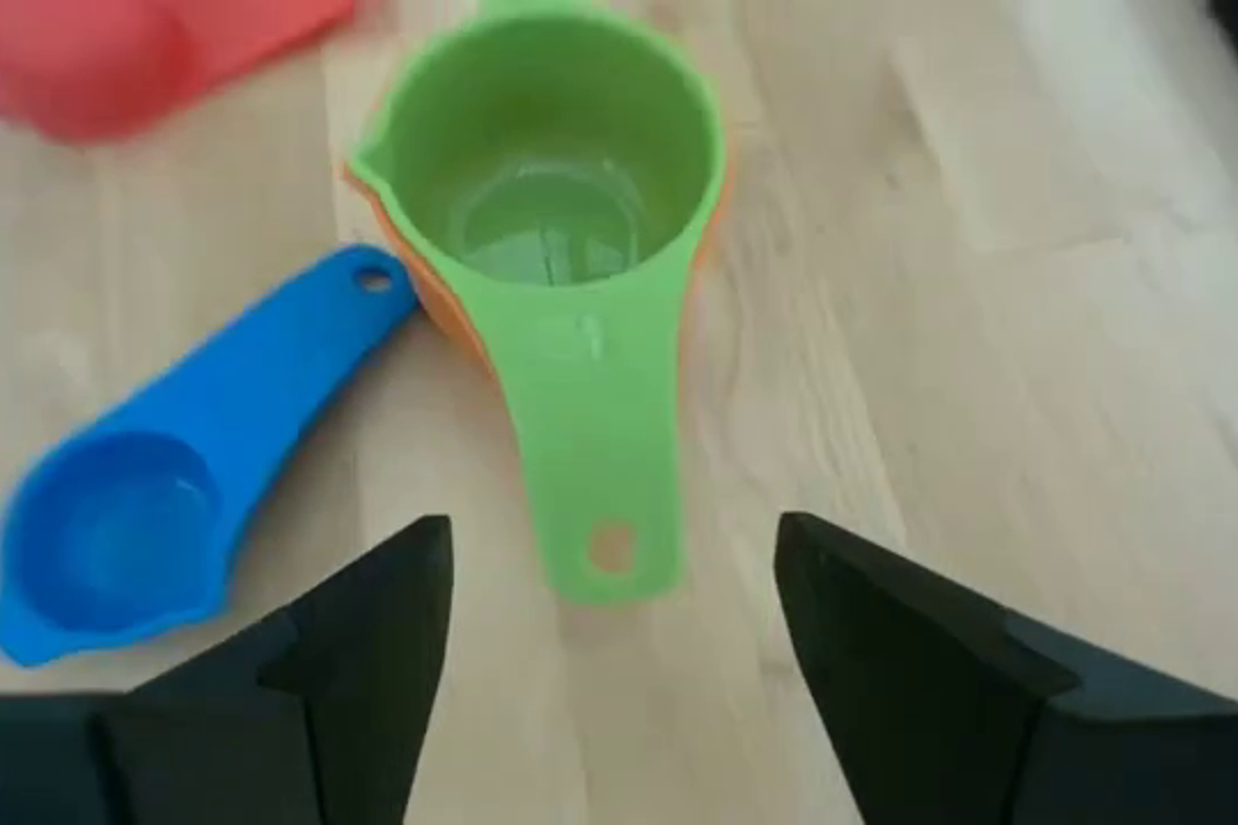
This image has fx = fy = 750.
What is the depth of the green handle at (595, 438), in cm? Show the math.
Real size ~ 6.5 cm
Opposite edges: (577, 288), (615, 602)
Size in the image = sqrt((615 - 577)**2 + (602 - 288)**2) = 316 px
Depth = focal length * real size / size in the image = 750 * 6.5 / 316 = 15.4 cm
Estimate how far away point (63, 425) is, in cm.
20.5
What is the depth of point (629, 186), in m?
0.206
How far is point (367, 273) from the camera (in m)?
0.215
